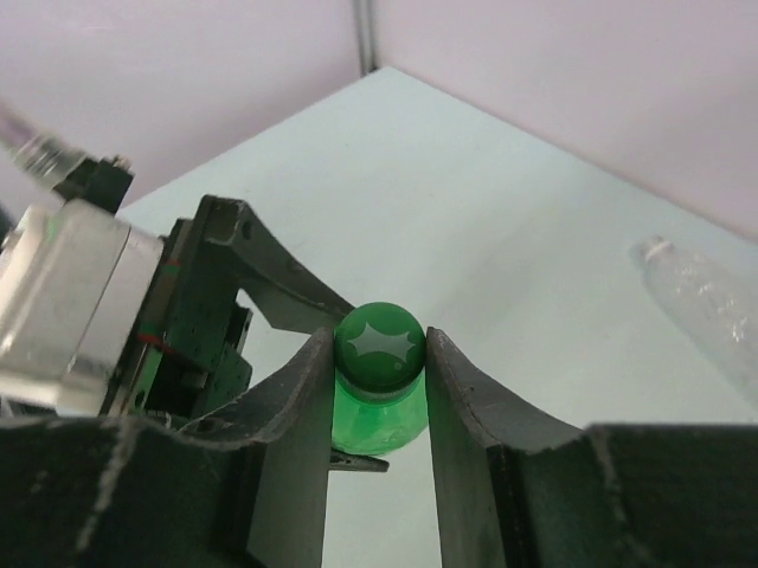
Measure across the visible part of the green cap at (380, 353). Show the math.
Real size ≈ 2.8 cm
Edges: (380, 302), (380, 394)
Size in pixels = 394 - 302 = 92 px
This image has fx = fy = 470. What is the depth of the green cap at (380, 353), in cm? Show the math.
Depth = focal length · real size / size in pixels = 470 · 2.8 / 92 = 14.3 cm
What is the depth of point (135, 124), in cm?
65.4
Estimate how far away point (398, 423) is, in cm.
17.6
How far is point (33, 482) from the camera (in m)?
0.032
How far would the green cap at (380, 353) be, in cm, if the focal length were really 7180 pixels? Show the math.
Depth = focal length · real size / size in pixels = 7180 · 2.8 / 92 = 218.5 cm
